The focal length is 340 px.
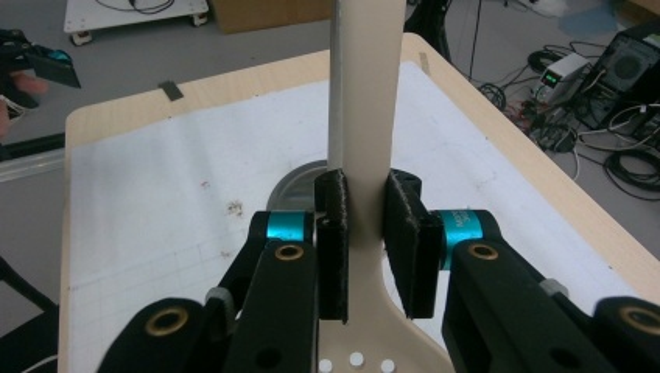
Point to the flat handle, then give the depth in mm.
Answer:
(366,100), 89 mm

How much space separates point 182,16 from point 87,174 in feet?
5.828

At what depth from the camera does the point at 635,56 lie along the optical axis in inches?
48.26

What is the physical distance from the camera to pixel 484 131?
48.6 cm

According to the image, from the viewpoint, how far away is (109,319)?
304 millimetres

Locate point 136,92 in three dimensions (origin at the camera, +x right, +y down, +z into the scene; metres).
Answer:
(-0.842, -0.407, 1.462)

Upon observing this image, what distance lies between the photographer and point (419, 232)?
0.074 meters

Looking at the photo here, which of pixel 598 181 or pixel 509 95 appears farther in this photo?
pixel 509 95

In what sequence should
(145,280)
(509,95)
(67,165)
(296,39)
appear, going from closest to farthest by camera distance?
(145,280), (67,165), (509,95), (296,39)

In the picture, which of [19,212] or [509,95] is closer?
[19,212]

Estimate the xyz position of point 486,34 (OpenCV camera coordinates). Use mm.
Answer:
(901, -870, 1936)

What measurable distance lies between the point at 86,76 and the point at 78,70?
0.240 feet

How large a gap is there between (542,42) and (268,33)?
153.6cm

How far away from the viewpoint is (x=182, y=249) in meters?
0.347

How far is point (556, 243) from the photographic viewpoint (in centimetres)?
36.4

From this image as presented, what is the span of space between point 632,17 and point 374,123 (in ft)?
9.449

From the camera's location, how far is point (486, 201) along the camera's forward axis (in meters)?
0.393

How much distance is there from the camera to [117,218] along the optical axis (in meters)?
0.367
